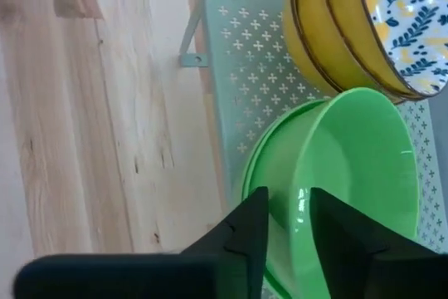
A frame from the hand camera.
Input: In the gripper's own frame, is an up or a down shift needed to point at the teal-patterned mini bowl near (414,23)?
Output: up
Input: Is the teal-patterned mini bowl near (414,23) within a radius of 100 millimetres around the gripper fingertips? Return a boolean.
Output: false
